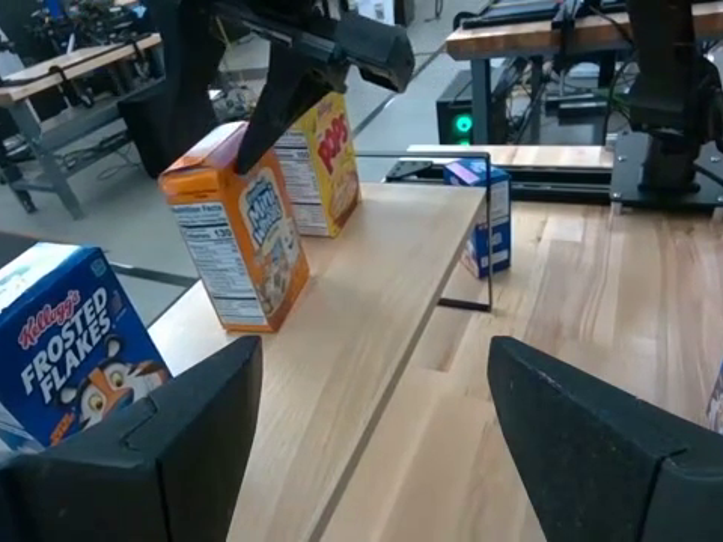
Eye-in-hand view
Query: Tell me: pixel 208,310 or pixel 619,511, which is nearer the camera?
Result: Pixel 619,511, it seems.
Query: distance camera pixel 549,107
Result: It's roughly 2640 millimetres from the lens.
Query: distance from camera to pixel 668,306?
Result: I'd say 497 millimetres.
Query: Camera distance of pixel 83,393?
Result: It's roughly 218 millimetres from the lens.
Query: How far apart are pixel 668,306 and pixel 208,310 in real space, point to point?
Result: Straight line: 441 millimetres.
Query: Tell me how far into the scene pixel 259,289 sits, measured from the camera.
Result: 311 millimetres, roughly.
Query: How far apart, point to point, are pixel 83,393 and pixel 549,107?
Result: approx 2824 millimetres
